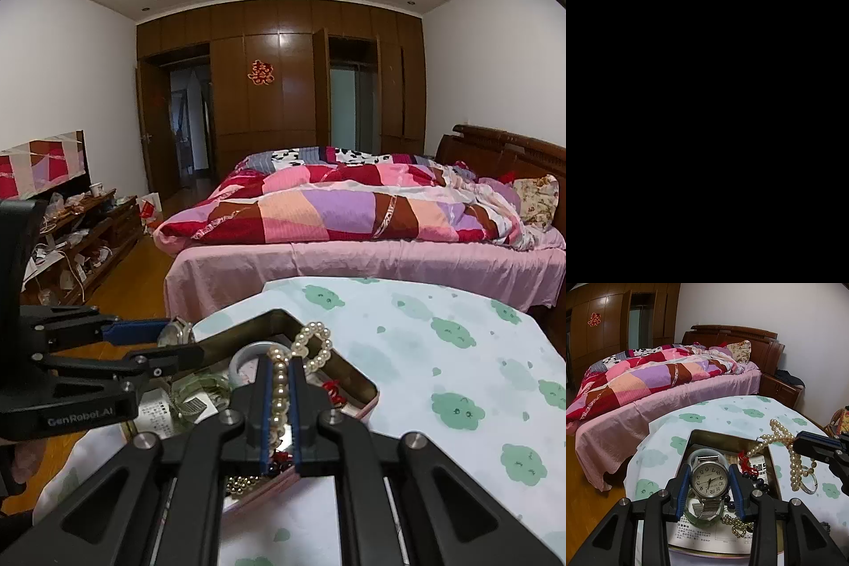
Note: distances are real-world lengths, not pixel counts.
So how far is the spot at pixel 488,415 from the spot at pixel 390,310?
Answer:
about 0.196 metres
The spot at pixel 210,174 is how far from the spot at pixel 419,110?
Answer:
about 3.498 metres
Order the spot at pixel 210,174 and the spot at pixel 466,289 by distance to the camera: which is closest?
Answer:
the spot at pixel 466,289
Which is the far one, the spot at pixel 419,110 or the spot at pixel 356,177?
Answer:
the spot at pixel 419,110
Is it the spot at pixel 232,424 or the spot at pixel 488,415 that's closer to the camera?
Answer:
the spot at pixel 232,424
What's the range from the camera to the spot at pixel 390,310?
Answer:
about 0.354 metres
